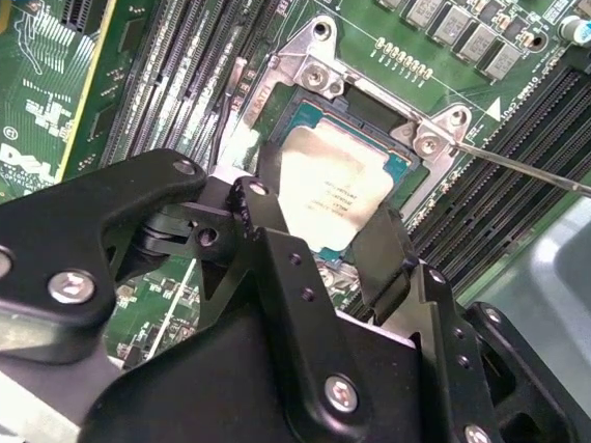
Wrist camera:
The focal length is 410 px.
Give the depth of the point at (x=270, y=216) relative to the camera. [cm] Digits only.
10.3
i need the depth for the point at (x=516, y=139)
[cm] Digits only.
14.5
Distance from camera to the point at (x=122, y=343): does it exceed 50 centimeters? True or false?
false
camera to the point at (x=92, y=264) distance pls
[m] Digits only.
0.066
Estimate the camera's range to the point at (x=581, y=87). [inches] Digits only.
5.4
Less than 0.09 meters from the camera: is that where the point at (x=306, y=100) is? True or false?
false
